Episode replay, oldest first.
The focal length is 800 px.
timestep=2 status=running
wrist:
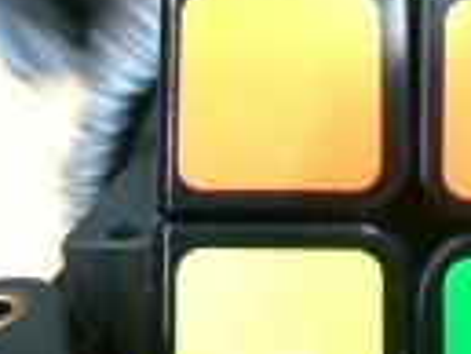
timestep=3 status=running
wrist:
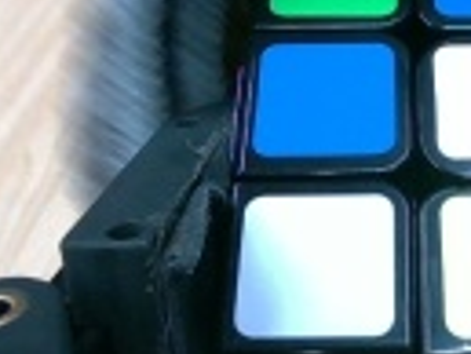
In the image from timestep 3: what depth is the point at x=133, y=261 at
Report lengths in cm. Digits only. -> 7.4
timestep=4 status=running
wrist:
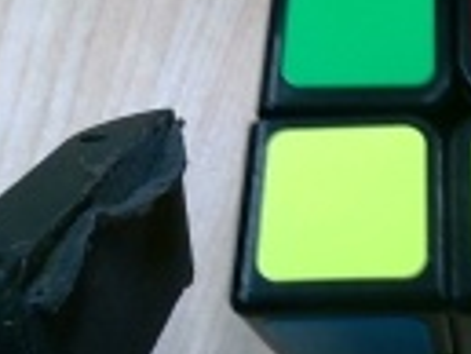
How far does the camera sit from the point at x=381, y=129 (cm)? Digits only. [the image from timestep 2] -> 7.1
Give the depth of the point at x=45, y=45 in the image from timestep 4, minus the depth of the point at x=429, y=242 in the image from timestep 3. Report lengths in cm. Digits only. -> 8.2
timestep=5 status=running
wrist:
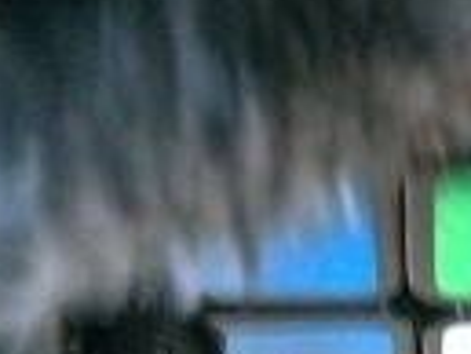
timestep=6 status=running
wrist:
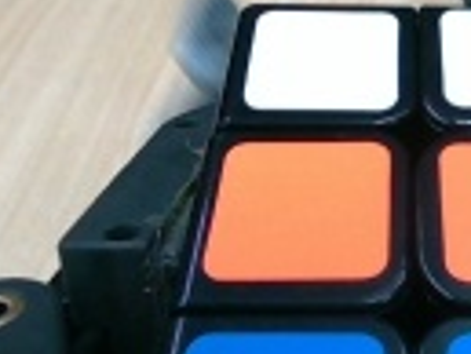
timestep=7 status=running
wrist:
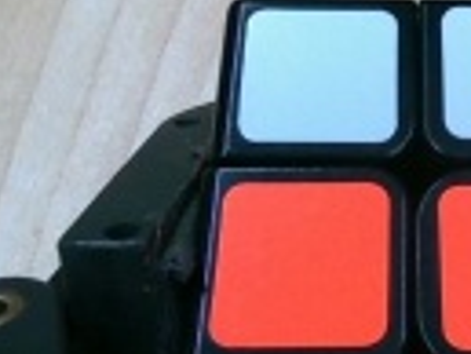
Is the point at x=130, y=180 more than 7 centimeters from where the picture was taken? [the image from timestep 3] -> yep
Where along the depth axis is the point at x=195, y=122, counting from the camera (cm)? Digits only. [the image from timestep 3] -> 10.3
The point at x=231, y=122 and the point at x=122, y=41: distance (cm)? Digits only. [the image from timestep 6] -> 29.0
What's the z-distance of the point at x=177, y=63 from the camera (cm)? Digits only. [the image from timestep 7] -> 15.1
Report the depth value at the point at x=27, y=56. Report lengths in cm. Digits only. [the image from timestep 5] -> 6.6
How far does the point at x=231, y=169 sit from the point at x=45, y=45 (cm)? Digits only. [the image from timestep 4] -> 4.8
